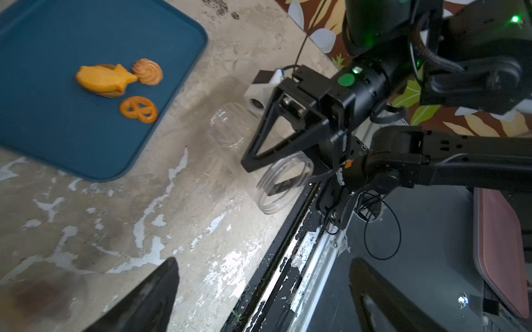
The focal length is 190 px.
Question: For 'the gripper does not have the orange swirl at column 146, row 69 on its ___ side' to be inaccurate in the camera view, which word goes in the blank, left or right?
Answer: Left

Question: In a sideways sweep starting at the far right edge of the camera view, does the gripper line up with the orange swirl after or before its current spot?
Answer: After

Question: If a plan requires the pretzel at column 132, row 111 to be right of the gripper in the camera view, is that requirement met?
Answer: No

